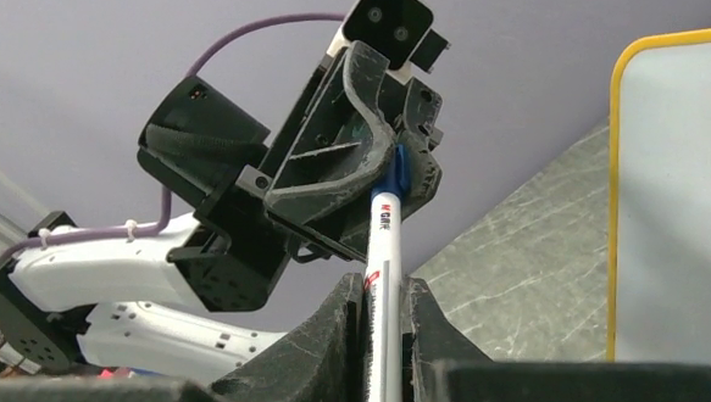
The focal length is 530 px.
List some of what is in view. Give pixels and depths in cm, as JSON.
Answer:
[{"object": "white-barrelled marker pen", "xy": [383, 225], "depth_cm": 16.4}]

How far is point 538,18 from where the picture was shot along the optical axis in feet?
2.24

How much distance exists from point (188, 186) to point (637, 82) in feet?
0.89

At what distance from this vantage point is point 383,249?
0.15 m

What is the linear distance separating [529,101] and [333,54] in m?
0.49

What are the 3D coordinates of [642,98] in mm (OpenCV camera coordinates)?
(152, -55, 269)

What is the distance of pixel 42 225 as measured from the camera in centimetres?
49.0

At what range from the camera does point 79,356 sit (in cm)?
51.6

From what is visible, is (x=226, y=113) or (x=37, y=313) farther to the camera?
(x=37, y=313)

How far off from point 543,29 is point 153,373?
612mm

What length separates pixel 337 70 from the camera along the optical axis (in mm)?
273

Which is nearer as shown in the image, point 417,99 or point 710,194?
point 710,194

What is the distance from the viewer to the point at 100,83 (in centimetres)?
69.2

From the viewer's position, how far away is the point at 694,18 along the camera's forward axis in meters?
0.69

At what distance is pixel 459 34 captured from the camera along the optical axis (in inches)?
26.94

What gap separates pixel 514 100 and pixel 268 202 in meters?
0.56

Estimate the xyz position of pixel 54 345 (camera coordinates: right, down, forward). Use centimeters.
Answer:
(-26.9, 13.1, 49.6)

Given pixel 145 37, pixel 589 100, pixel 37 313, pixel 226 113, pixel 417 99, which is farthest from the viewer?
pixel 589 100
